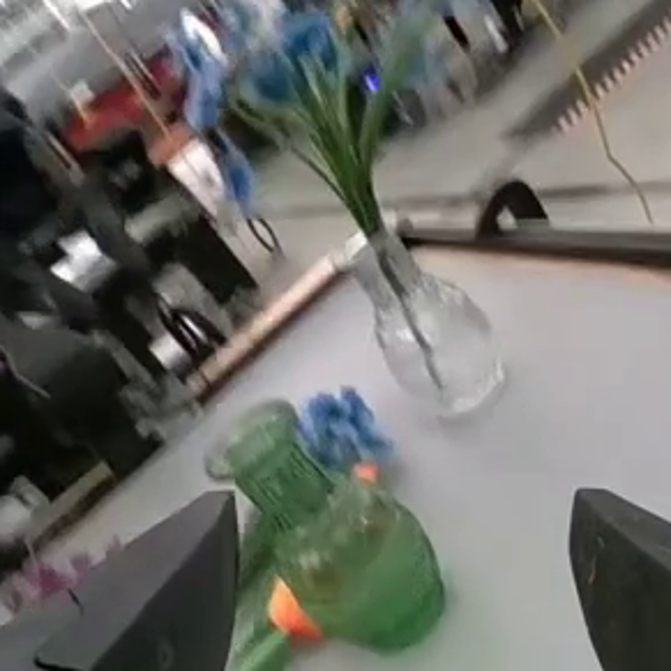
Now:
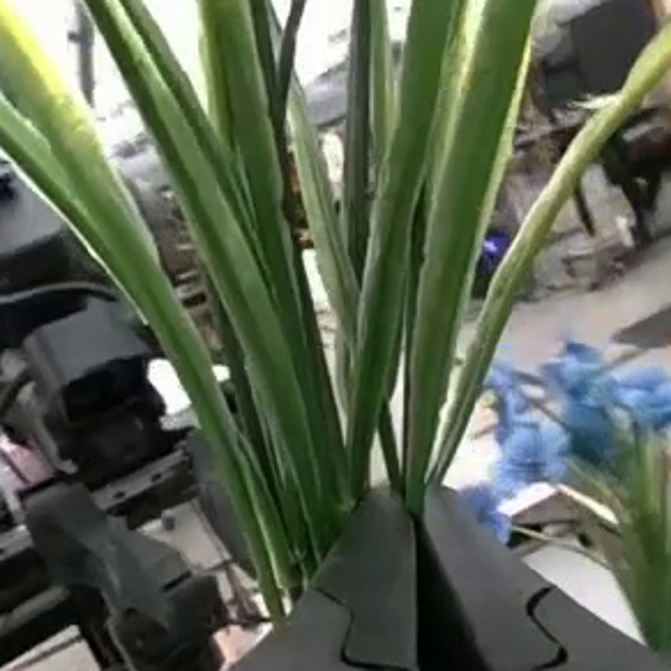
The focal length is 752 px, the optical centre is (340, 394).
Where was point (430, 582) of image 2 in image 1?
on the gripper
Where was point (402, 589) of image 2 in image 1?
on the gripper
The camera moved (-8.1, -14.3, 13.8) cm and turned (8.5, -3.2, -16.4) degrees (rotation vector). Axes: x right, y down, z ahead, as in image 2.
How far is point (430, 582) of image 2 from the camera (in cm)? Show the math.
Match in image 1: it moves with the camera, so can't triangulate
Estimated depth ≈ 8.5 cm
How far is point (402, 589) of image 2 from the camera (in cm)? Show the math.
Match in image 1: it moves with the camera, so can't triangulate
Estimated depth ≈ 7.4 cm
